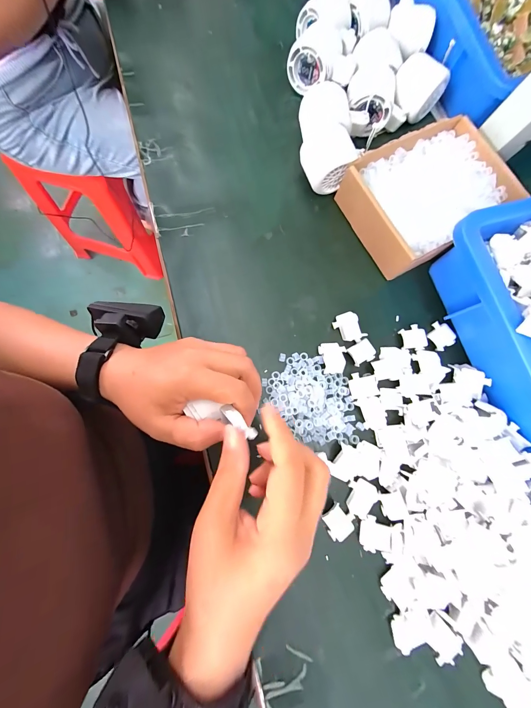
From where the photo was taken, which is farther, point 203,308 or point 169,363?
point 203,308

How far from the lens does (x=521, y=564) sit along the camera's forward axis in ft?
0.82

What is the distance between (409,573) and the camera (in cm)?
27.8

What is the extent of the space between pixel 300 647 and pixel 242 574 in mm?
183

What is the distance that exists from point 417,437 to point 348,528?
0.371ft

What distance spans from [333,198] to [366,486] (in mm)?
339

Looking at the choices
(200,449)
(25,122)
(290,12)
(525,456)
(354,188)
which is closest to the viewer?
(200,449)

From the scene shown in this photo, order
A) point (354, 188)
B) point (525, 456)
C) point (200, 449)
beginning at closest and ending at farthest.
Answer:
point (200, 449), point (525, 456), point (354, 188)

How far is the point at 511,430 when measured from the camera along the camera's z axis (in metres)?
0.29

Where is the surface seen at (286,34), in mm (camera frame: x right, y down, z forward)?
(28, -479, 380)

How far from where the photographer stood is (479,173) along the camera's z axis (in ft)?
1.07

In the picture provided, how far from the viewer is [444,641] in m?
0.28

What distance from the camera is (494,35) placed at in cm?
38.5

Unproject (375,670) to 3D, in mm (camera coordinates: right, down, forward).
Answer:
(97, 285, 276)

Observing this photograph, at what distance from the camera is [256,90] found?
37.4 cm

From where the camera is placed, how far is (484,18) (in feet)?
1.28

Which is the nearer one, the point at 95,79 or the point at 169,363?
the point at 169,363

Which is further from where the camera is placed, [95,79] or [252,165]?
[95,79]

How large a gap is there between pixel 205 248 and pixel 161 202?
0.254 feet

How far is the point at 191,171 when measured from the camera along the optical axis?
1.075 feet

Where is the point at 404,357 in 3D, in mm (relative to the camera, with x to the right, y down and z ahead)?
(151, 1, 314)

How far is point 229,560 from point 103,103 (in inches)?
28.71

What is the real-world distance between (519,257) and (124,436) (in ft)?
1.56
